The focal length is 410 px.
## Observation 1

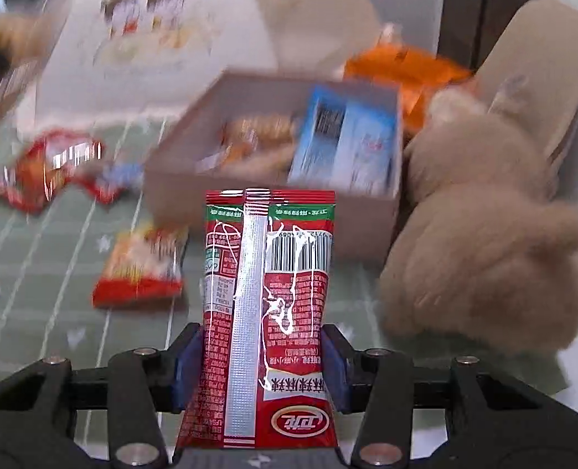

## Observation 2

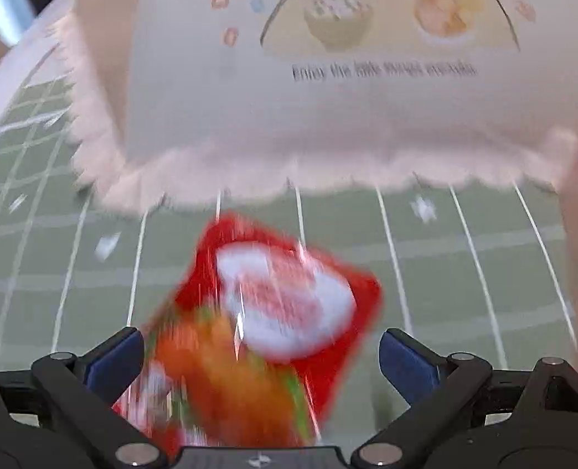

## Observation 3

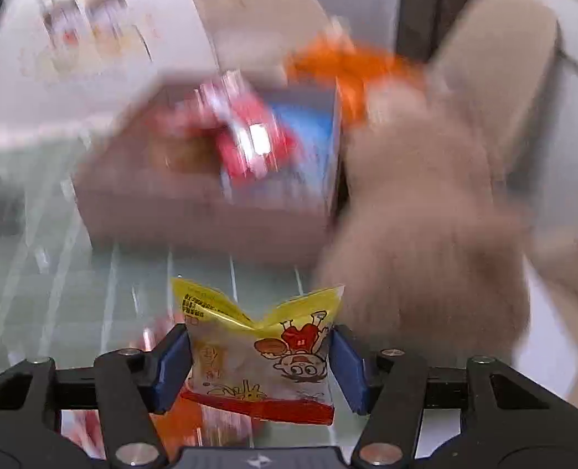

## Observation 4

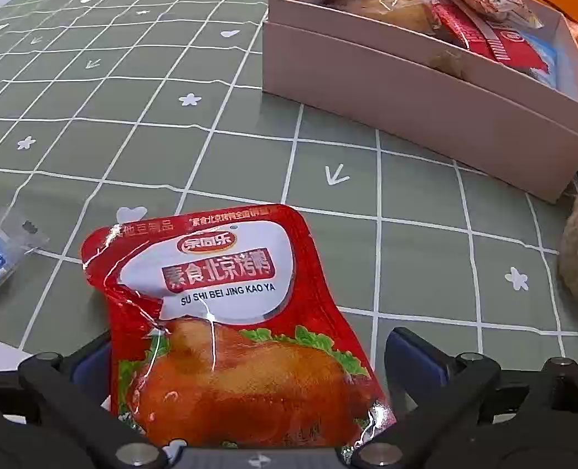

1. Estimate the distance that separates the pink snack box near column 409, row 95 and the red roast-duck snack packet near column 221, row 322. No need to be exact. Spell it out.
one hundred sixty-one millimetres
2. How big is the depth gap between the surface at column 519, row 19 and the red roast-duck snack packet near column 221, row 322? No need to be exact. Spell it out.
one hundred nine millimetres
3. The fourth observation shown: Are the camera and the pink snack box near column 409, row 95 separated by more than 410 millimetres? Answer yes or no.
no
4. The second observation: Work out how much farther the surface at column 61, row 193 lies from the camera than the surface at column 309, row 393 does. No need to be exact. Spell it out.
ninety-nine millimetres
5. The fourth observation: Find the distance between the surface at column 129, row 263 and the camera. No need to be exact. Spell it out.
one hundred forty-five millimetres
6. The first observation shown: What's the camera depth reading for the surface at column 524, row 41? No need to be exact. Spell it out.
one thousand twenty-nine millimetres
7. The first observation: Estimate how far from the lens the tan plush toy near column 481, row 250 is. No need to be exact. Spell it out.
one hundred eighty-five millimetres
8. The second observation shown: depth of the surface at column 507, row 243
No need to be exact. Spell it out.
two hundred one millimetres
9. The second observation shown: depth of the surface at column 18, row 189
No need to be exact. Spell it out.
two hundred seventy-three millimetres
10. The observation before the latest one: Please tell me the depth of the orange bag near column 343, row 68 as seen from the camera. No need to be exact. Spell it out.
four hundred twenty-one millimetres
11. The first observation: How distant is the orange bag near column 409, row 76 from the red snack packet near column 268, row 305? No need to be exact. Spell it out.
three hundred eighty-four millimetres
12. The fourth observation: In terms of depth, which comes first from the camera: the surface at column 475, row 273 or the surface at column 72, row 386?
the surface at column 72, row 386
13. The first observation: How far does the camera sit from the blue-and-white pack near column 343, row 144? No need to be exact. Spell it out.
three hundred sixty-five millimetres
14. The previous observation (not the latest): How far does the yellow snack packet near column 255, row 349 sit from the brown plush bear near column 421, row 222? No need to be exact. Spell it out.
one hundred three millimetres
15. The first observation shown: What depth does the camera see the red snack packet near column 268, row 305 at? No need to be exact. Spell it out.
one hundred twenty-one millimetres
